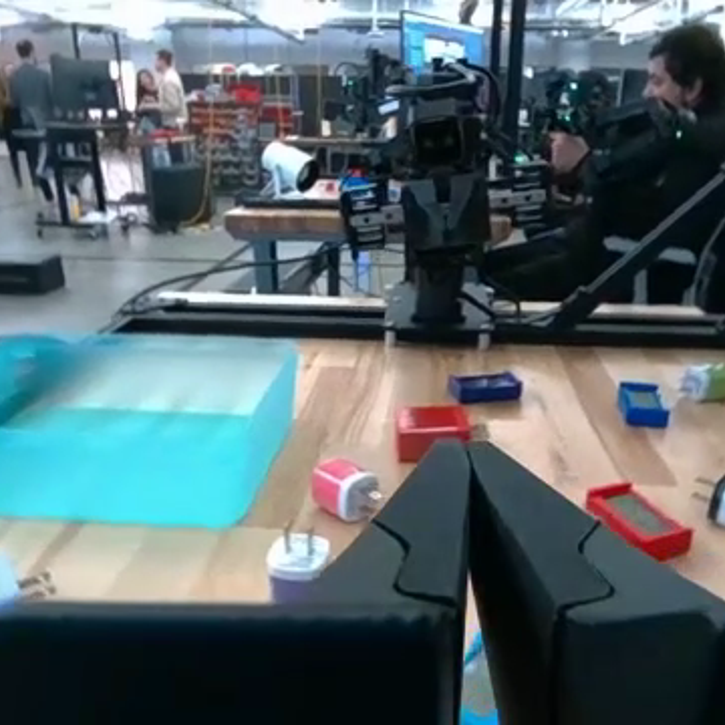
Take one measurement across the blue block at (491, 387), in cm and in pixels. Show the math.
Actual size ≈ 6.6 cm
Edge pixels: (450, 390), (520, 385)
Size in pixels = √((520 − 450)² + (390 − 385)²) = 70 px
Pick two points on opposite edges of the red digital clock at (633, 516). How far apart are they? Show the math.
Actual size ≈ 6.8 cm
Edge pixels: (596, 488), (681, 552)
Size in pixels = √((681 − 596)² + (552 − 488)²) = 106 px
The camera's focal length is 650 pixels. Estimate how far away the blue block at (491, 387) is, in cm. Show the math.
Distance from the camera = focal length × actual size ÷ size in pixels = 650 × 6.6 ÷ 70 = 61.3 cm
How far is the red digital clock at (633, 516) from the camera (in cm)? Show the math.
Distance from the camera = focal length × actual size ÷ size in pixels = 650 × 6.8 ÷ 106 = 41.7 cm
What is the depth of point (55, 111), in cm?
415.8
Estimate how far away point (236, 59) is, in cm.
389.4
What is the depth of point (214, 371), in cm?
58.7
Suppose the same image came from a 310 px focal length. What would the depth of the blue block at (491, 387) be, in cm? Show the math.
Distance from the camera = focal length × actual size ÷ size in pixels = 310 × 6.6 ÷ 70 = 29.2 cm
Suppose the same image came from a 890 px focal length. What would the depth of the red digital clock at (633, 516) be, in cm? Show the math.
Distance from the camera = focal length × actual size ÷ size in pixels = 890 × 6.8 ÷ 106 = 57.1 cm
